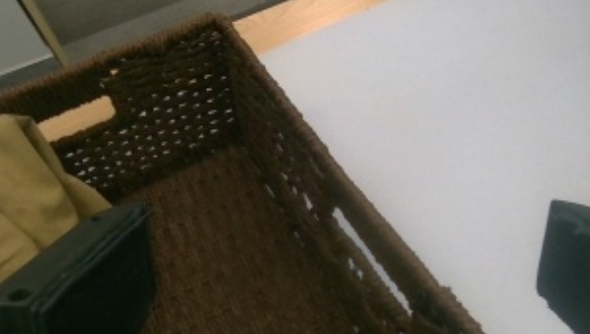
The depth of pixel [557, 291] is 3.3 inches.
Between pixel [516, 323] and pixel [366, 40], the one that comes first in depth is pixel [516, 323].
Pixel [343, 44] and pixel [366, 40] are 1.0 inches apart.
